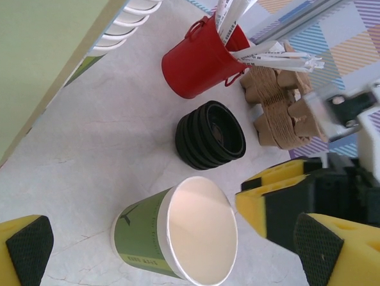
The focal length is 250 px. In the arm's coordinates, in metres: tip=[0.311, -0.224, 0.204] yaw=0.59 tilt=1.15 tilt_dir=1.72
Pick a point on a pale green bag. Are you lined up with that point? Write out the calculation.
Pale green bag: at (28, 54)
Spot straight below the gripper: (22, 253)
Error right in the image ≈ -0.063 m (measured parallel to the ground, though from here the point appears right of the landing spot)
Error up in the image ≈ 0.041 m
Image right, in the arm's axes = (cos(yaw), sin(yaw)) = (cos(0.59), sin(0.59)) = (0.831, 0.556)
Image up, in the arm's axes = (-sin(yaw), cos(yaw)) = (-0.556, 0.831)
Move = error right × image right + error up × image up = -0.063 × (0.831, 0.556) + 0.041 × (-0.556, 0.831) = (-0.075, -0.001) m
Goal = tip + move = (0.311, -0.224) + (-0.075, -0.001) = (0.236, -0.225) m
Length of the move = √((-0.075)² + (-0.001)²) = 0.075 m
Lined up (within 0.02 m)? 0.075 ≥ 0.02, so no
